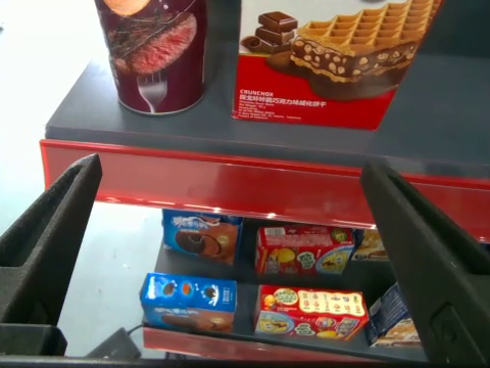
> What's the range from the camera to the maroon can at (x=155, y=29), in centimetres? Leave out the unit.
19.3
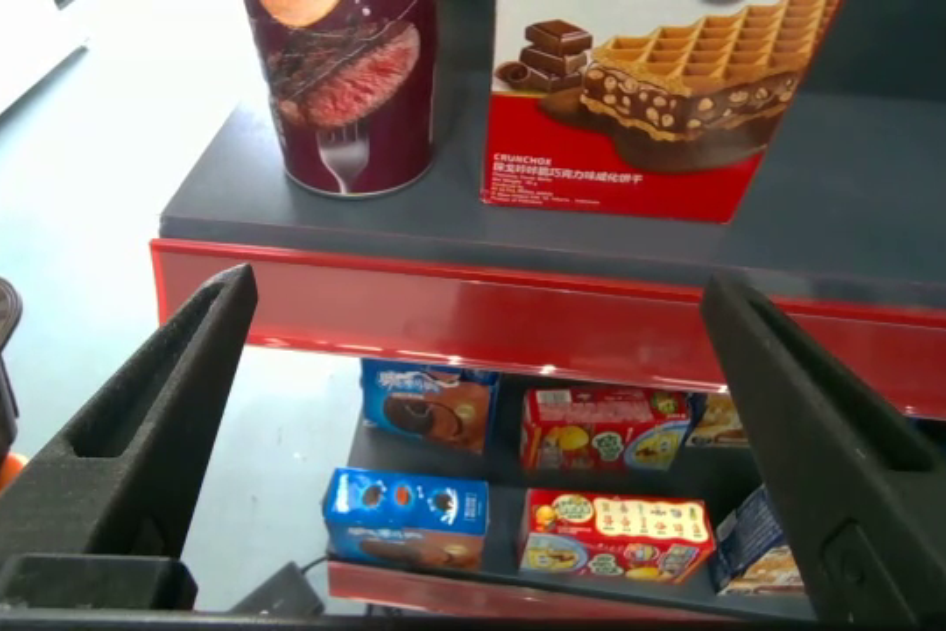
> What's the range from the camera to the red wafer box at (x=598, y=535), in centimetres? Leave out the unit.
46.0
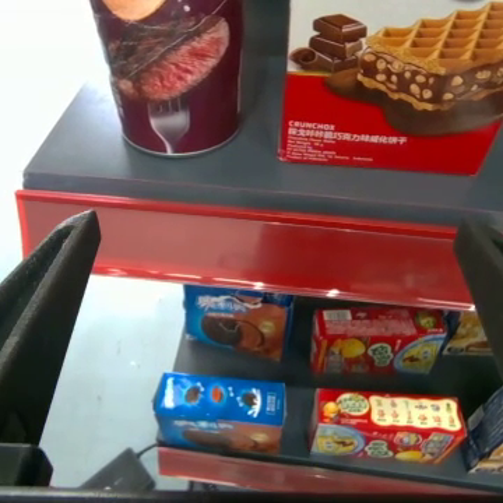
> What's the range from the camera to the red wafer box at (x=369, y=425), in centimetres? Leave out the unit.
46.0
